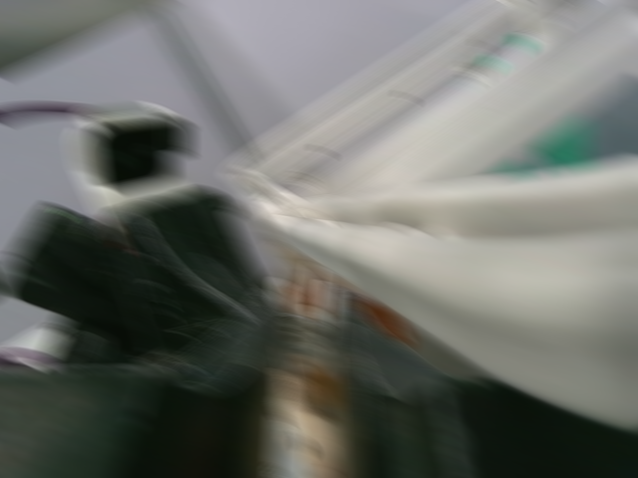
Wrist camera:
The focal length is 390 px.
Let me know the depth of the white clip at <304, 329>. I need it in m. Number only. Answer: 0.13
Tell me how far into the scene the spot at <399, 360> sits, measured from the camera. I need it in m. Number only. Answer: 0.08
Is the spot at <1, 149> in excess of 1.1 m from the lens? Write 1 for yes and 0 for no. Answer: 0
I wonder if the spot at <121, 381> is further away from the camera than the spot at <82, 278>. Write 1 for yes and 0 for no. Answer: 0
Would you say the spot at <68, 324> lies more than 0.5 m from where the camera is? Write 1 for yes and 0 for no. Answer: 0
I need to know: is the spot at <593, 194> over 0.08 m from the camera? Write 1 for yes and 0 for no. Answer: 0
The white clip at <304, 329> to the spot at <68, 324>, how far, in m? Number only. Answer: 0.24
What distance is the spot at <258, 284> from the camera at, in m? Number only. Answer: 0.21
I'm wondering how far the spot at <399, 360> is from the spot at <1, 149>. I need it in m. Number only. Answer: 0.82
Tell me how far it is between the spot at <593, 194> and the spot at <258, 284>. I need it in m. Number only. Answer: 0.17
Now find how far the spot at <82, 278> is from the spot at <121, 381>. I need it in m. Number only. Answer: 0.28
